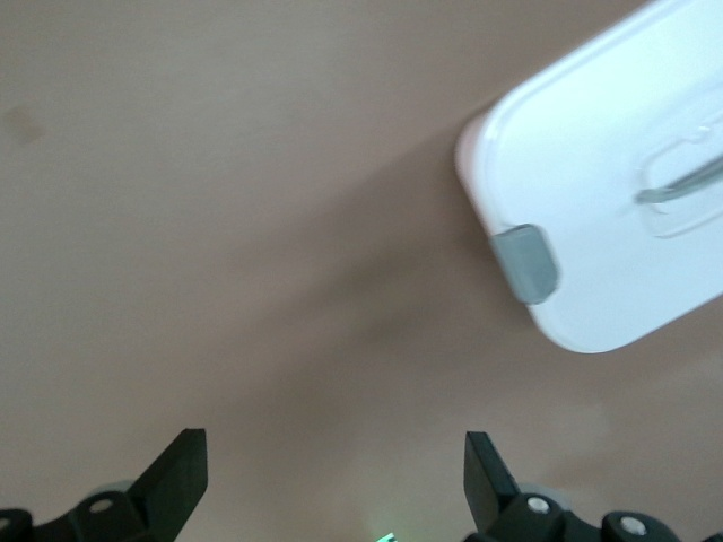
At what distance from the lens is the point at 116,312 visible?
18.54 inches

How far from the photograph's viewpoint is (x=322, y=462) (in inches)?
22.41

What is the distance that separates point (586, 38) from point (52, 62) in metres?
0.508

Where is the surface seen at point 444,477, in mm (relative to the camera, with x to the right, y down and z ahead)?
(111, 282, 611)

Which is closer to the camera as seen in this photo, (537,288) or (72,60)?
(537,288)

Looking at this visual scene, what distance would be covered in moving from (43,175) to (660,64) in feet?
1.762

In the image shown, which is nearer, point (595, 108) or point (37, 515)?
point (595, 108)

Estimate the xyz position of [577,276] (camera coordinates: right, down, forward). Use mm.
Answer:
(179, 0, 367)

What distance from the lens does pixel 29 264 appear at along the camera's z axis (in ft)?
1.456

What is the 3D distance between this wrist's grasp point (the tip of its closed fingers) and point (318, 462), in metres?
0.446

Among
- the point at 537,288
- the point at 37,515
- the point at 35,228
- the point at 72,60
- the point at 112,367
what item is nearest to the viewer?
the point at 537,288

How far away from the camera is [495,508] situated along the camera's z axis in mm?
115

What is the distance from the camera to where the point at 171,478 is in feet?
0.408

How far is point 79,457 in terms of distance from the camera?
52.3 cm

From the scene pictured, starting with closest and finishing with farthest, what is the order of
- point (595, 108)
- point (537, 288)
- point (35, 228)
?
1. point (595, 108)
2. point (537, 288)
3. point (35, 228)

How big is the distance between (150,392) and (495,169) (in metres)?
0.445

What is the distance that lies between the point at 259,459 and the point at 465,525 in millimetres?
330

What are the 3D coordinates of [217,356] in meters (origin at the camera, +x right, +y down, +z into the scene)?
(-0.169, 0.092, 0.501)

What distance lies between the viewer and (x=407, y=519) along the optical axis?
2.068 ft

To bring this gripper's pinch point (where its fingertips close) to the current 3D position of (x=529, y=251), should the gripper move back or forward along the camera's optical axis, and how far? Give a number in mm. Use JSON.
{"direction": "forward", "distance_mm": 187}

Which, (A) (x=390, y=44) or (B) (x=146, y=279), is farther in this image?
(B) (x=146, y=279)

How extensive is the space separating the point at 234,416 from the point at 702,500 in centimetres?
73.0

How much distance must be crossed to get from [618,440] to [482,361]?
0.263 metres

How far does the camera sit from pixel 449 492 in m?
0.622

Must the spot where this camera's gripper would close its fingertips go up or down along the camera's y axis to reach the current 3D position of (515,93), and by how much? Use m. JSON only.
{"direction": "up", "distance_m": 0.196}

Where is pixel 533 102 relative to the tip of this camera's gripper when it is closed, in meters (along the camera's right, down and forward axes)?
(0.133, -0.189, 0.152)

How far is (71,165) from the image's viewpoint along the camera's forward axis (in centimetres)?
41.9
